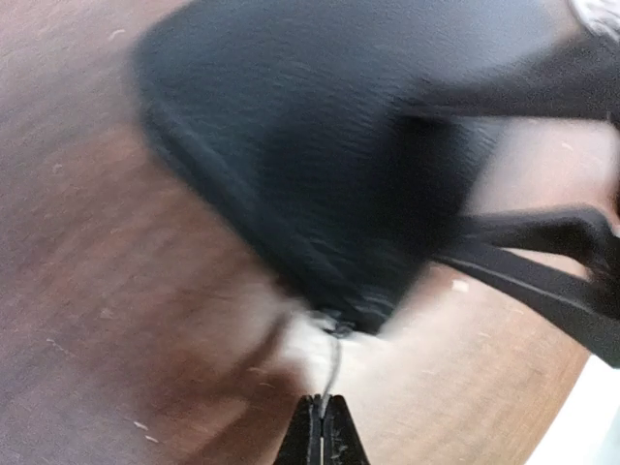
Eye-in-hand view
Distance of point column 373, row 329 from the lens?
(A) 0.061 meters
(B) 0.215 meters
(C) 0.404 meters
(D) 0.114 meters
D
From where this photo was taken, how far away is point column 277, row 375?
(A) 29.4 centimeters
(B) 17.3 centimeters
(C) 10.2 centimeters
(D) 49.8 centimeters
C
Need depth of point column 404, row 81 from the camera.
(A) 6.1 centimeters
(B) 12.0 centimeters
B
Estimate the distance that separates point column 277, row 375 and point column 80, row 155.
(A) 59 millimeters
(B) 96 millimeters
B
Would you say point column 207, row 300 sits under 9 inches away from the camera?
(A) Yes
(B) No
A
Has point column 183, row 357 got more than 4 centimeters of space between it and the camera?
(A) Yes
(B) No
A
